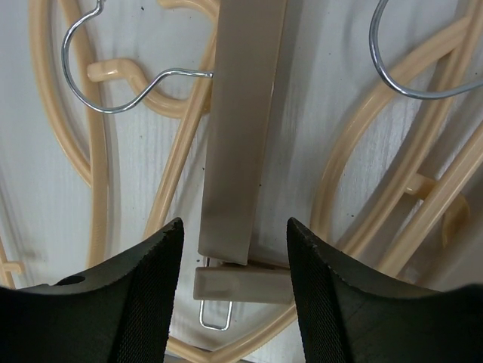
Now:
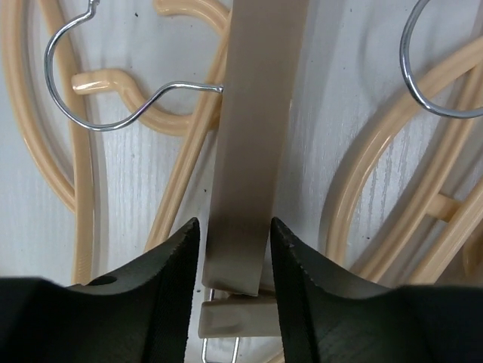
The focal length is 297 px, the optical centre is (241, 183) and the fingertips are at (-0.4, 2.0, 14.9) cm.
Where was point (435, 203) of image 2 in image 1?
[413, 182]
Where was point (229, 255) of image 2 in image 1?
[220, 229]
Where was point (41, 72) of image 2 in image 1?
[60, 62]
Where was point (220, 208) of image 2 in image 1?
[211, 191]
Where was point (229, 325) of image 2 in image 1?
[221, 290]
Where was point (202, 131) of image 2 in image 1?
[197, 114]
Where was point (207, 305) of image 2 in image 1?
[200, 270]
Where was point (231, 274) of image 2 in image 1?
[222, 246]
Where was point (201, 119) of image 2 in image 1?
[195, 103]
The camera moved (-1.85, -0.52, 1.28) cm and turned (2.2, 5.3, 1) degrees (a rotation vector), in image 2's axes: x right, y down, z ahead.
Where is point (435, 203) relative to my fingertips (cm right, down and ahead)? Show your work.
Same point in image 1: (413, 182)
Lens distortion: small
Without the rotation = (413, 182) rotated by (-2.2, -5.3, -1) degrees = (378, 191)
Disparity in x = 378 - 435 = -57 px
Pixels from centre = 378 - 241 = 137 px
Depth = (focal length * move right - pixels from centre * move ahead) / disparity = (297 * (-1.85) - 137 * 1.28) / (-57) = (-549.45 - 175.36) / (-57) = -724.81 / (-57) = 12.7 cm
Right of the camera = (x - centre x) * depth / focal length = (435 - 241) * 12.7 / 297 = 8.3 cm
Down from the camera = (y - centre y) * depth / focal length = (203 - 183) * 12.7 / 297 = 0.9 cm
From the fingertips = (right, down, depth) - fingertips = (8.3, 0.9, 12.7) - (-0.4, 2.0, 14.9) = (8.7, -1.1, -2.2) cm
If I closed now, would that point be between the fingertips? no
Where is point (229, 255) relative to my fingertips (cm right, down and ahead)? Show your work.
Same point in image 1: (220, 229)
Lens distortion: small
Without the rotation = (220, 229) rotated by (-2.2, -5.3, -1) degrees = (193, 242)
Disparity in x = 193 - 229 = -36 px
Pixels from centre = 193 - 241 = -48 px
Depth = (focal length * move right - pixels from centre * move ahead) / disparity = (297 * (-1.85) - (-48) * 1.28) / (-36) = (-549.45 - (-61.44)) / (-36) = -488.01 / (-36) = 13.6 cm
Right of the camera = (x - centre x) * depth / focal length = (229 - 241) * 13.6 / 297 = -0.5 cm
Down from the camera = (y - centre y) * depth / focal length = (255 - 183) * 13.6 / 297 = 3.3 cm
From the fingertips = (right, down, depth) - fingertips = (-0.5, 3.3, 13.6) - (-0.4, 2.0, 14.9) = (-0.1, 1.3, -1.3) cm
If I closed now, would that point be between the fingertips? yes
